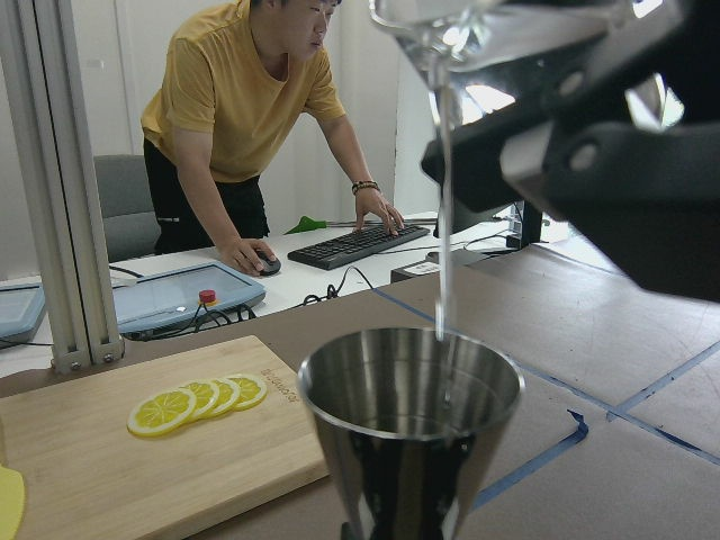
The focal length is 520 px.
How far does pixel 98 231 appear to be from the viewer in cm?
53.1

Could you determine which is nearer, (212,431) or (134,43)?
(212,431)

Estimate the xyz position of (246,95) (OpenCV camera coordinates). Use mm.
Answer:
(-307, -480, 1412)

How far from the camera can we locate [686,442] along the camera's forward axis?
46.7 centimetres

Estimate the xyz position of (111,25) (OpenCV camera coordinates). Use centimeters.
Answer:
(-102.5, -102.1, 214.8)

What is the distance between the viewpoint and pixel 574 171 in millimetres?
81

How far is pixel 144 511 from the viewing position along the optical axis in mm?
359

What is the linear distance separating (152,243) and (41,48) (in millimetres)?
1831

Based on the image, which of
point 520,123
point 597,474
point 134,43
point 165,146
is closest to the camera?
point 520,123

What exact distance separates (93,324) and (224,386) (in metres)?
0.171

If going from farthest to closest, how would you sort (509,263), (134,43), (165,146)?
(134,43)
(165,146)
(509,263)

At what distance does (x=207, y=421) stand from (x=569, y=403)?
0.350 metres

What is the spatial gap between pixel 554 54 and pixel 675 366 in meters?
0.613

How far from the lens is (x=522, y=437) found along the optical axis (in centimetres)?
47.2

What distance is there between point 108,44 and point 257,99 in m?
1.146

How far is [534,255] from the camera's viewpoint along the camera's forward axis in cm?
99.8

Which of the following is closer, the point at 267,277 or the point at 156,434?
the point at 156,434

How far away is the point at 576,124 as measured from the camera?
9.4 cm

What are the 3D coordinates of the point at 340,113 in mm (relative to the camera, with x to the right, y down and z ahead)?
(-62, -488, 1596)

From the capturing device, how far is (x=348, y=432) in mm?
116

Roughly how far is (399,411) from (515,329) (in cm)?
55.6

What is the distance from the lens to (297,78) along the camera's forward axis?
1.501 meters
